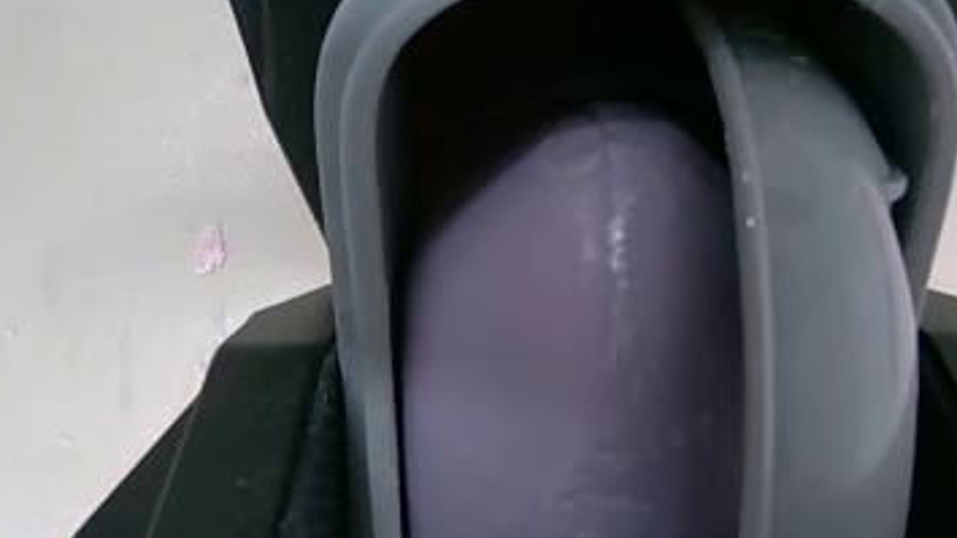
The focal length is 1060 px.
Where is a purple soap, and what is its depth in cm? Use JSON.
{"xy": [574, 377], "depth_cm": 6.1}
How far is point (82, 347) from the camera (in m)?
0.127
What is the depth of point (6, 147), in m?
0.127
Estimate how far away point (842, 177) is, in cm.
6.2
